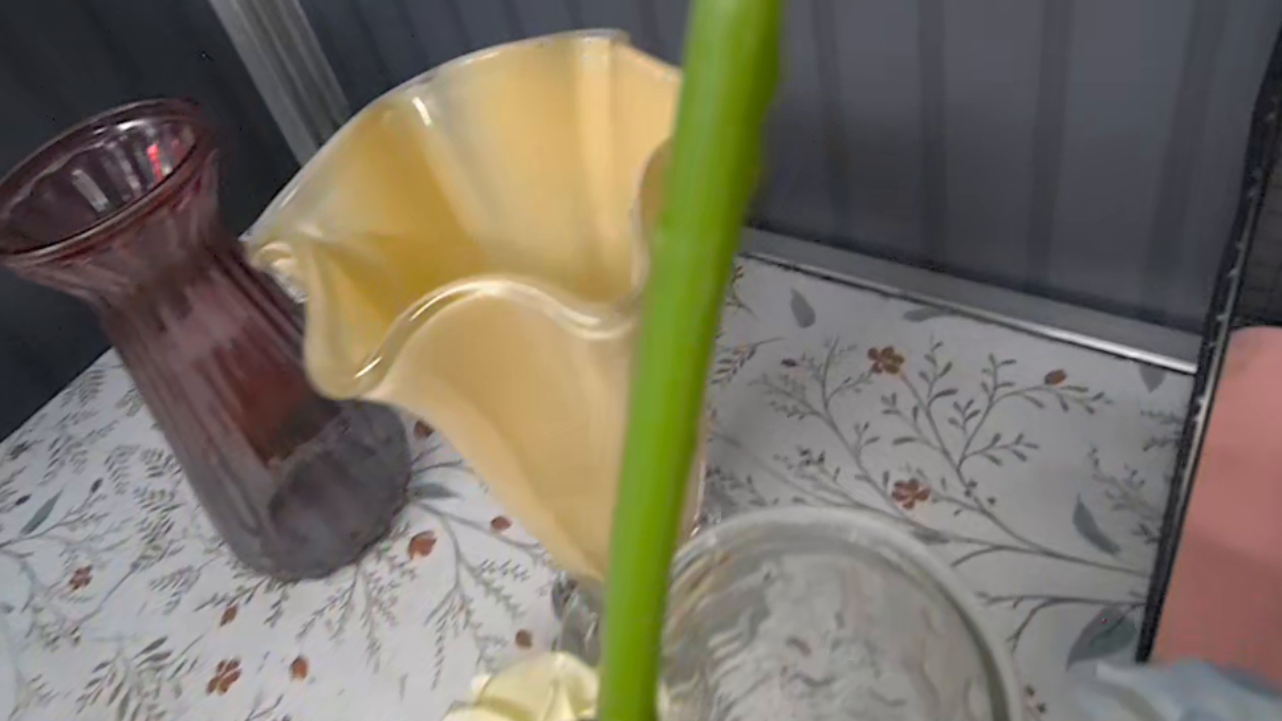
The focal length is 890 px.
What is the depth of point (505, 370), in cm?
22.6
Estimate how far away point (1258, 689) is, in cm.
20.3
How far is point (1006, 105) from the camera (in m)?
0.421
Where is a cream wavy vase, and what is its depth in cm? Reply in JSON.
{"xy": [456, 231], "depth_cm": 31.4}
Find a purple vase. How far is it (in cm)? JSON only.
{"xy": [200, 374], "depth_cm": 36.7}
